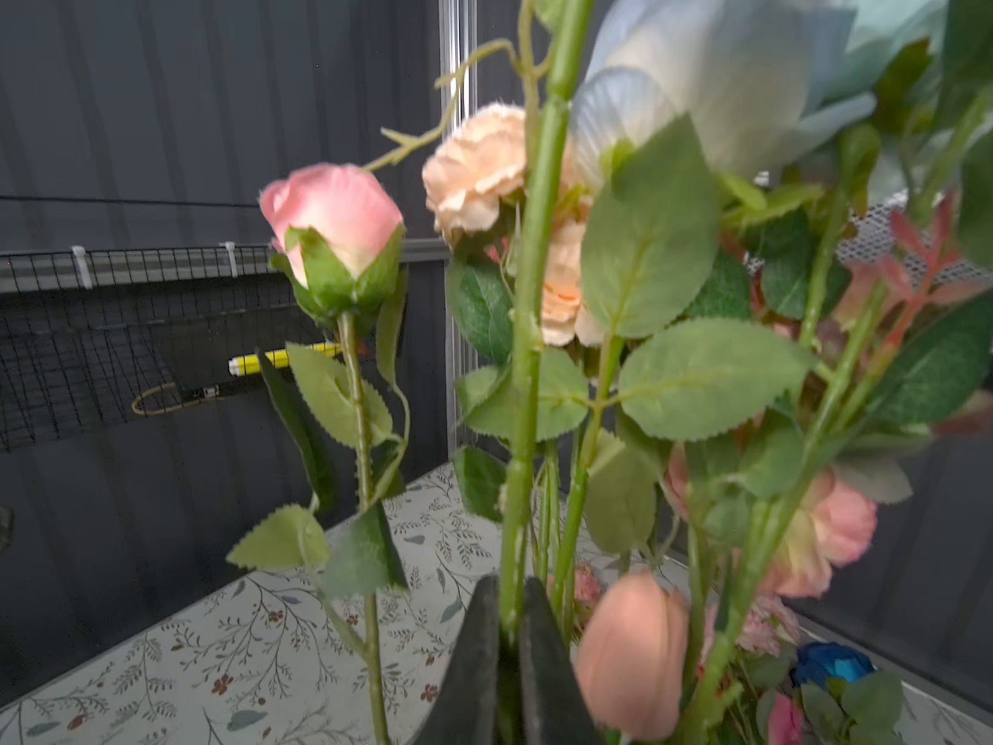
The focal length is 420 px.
How deep is the green stem at 349,339 relative to the fingertips, in the gripper's pointing direction? A rough figure will do. -> ~9 centimetres
How far do I need to slide sideways to line up with the leaf at 713,368? A rough figure will do. -> Right: 6 centimetres
Determine if the pink rose at 328,197 is positioned left of the end effector. -> Yes
How much more must the gripper move forward for its fingers to be level with the leaf at 713,368? A rough figure will do. -> ~5 centimetres
Camera view: the green stem at 349,339 left or right of the gripper? -> Left
Please report the distance between the lens and the pink rose at 328,197. A rough figure will do. -> ~16 centimetres
